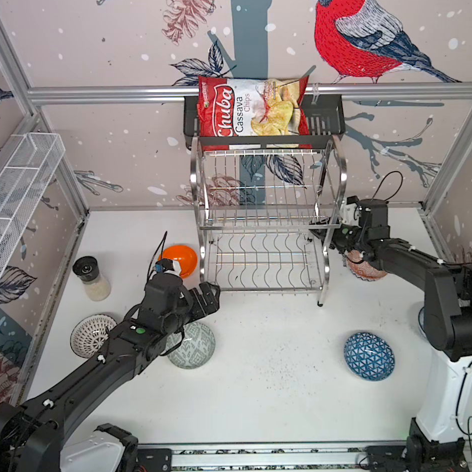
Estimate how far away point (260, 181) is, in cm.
123.0
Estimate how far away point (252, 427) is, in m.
0.80
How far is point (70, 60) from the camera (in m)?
0.92
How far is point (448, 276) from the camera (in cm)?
56.6
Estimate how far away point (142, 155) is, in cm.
114.1
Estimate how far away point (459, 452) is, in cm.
63.7
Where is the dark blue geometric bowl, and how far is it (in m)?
(366, 354), 0.897 m
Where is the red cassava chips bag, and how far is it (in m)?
(228, 106), 0.908 m
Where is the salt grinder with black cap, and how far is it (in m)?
(87, 268), 0.948 m
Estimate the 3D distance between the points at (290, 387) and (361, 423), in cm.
16.9
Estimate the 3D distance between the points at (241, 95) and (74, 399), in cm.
72.9
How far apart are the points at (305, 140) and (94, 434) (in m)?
0.78
